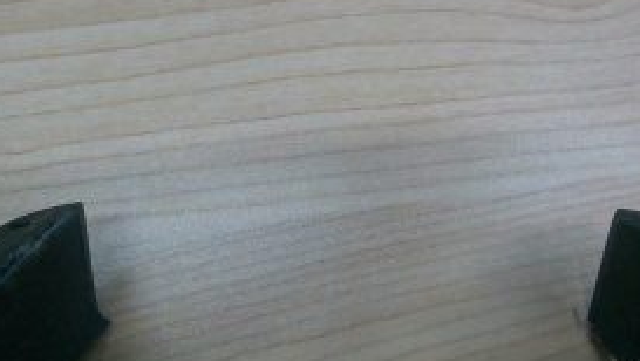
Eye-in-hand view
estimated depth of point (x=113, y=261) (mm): 97
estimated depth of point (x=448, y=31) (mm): 127
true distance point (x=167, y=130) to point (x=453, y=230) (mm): 64
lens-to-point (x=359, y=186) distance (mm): 107
